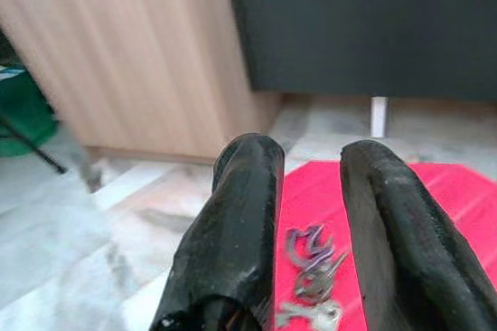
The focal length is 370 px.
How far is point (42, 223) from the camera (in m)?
1.03
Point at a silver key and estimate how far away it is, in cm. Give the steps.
Location: (323, 316)
Opposite edges: (282, 309), (340, 320)
Span in the image = sqrt((340 - 282)^2 + (320 - 309)^2) = 59 px
Physical span ≈ 5.0 cm
Depth = focal length * physical span / span in the image = 370 * 5.0 / 59 = 31.4 cm
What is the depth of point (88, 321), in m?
0.80
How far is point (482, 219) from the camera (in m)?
0.38
